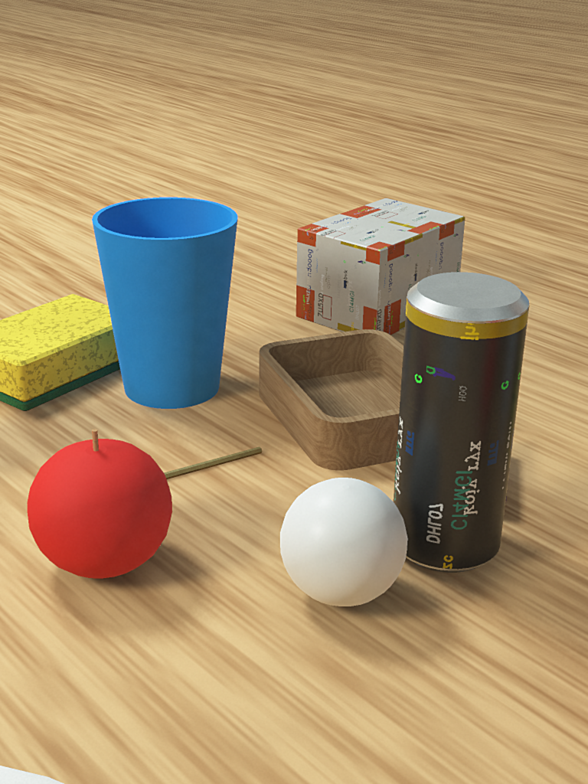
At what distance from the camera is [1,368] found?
0.64 m

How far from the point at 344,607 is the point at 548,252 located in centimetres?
54.3

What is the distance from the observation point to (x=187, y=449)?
1.988 ft

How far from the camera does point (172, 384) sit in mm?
641

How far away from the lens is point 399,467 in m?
0.50

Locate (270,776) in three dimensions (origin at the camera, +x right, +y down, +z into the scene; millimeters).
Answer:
(-9, 140, 388)

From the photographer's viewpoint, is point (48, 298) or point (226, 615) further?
point (48, 298)

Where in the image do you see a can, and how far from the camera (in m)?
[458,416], 0.462 m

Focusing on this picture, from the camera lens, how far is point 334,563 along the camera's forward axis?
447mm

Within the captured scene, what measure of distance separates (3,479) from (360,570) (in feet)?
0.74

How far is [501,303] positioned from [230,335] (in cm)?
33.2

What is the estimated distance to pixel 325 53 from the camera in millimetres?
1924

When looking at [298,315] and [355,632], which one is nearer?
[355,632]

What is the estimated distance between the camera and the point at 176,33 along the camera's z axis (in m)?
2.13

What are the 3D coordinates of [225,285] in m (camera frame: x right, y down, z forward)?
(-0.041, -0.063, 0.632)

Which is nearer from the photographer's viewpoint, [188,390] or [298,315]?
[188,390]

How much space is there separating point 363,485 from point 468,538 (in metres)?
0.06

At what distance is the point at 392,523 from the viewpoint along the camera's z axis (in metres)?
0.46
